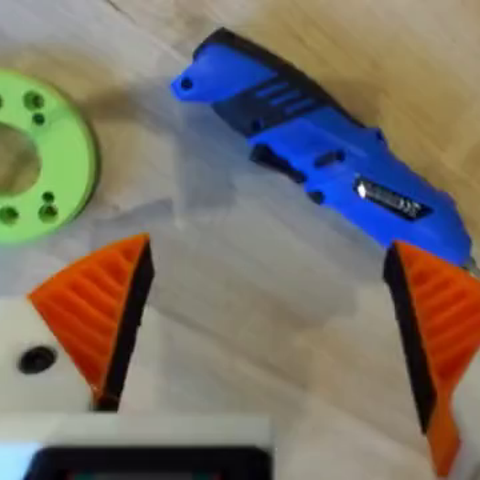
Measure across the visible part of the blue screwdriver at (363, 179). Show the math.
Real span ≈ 20.1 cm
Edge pixels: (193, 54), (471, 259)
Span in the image = √((471 − 193)² + (259 − 54)²) = 345 px
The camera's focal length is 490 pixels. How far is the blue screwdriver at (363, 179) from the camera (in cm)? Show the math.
Depth = focal length × real span / span in the image = 490 × 20.1 / 345 = 28.5 cm
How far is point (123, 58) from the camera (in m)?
0.264
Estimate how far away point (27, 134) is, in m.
0.246
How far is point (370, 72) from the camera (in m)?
0.298
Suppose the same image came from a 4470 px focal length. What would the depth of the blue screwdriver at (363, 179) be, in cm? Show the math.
Depth = focal length × real span / span in the image = 4470 × 20.1 / 345 = 260.4 cm
